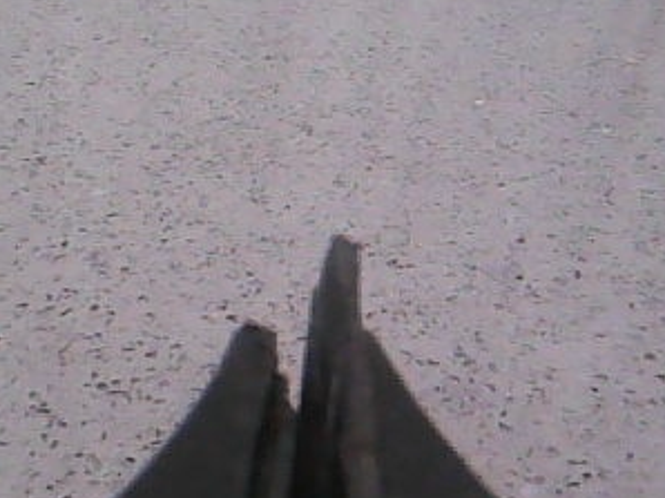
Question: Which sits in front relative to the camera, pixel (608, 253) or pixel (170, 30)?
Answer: pixel (608, 253)

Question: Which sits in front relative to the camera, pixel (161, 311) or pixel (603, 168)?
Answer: pixel (161, 311)

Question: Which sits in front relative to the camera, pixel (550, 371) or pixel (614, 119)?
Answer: pixel (550, 371)

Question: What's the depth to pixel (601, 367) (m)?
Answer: 0.260 metres

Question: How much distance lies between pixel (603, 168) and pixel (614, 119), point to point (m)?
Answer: 0.044 metres

